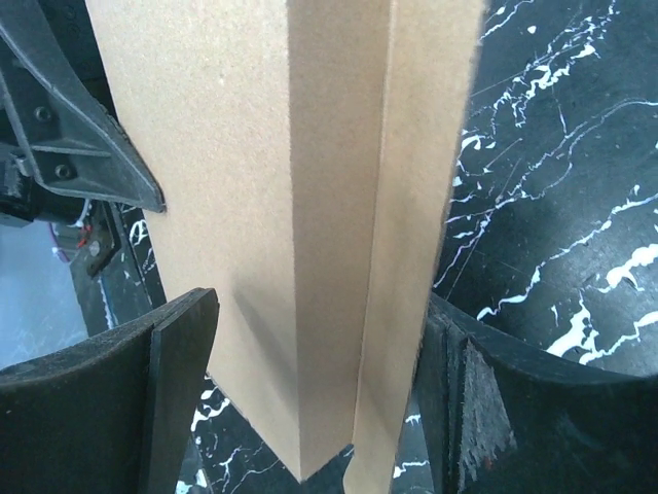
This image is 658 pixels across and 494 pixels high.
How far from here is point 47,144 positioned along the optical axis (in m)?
0.203

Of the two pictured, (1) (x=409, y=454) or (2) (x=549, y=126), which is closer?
(2) (x=549, y=126)

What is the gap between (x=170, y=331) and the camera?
10.9 centimetres

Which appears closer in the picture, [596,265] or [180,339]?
[180,339]

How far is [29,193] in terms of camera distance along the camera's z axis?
454mm

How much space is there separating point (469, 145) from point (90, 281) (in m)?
0.481

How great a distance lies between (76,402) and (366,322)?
0.310 ft

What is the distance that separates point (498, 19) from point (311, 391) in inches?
10.29

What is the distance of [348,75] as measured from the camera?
95 mm

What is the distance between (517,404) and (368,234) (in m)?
0.067

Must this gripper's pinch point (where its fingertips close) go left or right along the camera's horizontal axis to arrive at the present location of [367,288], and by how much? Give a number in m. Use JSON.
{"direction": "right", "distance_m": 0.021}

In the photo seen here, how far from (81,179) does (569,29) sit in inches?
11.55

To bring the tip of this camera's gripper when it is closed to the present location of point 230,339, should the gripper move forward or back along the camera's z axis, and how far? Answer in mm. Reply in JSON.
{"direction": "forward", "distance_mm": 35}

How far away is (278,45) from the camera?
0.088m

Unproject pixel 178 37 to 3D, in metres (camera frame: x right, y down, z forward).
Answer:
(-0.045, -0.064, 0.120)

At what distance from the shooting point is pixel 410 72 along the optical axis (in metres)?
0.094

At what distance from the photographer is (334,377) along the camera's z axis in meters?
0.153

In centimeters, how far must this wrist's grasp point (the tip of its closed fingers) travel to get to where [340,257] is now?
3.2

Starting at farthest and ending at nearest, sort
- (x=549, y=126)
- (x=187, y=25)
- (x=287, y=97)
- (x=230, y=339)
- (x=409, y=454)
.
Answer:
(x=409, y=454) → (x=549, y=126) → (x=230, y=339) → (x=187, y=25) → (x=287, y=97)

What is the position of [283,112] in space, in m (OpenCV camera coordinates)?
(-0.011, -0.032, 0.095)

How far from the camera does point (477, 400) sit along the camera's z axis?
0.086 meters

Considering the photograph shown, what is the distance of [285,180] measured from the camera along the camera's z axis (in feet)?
0.343

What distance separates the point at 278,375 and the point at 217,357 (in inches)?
2.67

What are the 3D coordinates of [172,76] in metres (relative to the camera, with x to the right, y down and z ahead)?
(-0.052, -0.057, 0.132)

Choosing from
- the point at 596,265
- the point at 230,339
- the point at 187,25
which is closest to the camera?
the point at 187,25

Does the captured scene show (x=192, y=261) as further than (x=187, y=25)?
Yes

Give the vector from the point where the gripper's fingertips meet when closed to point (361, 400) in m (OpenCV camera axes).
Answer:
(0.021, 0.045, 0.018)
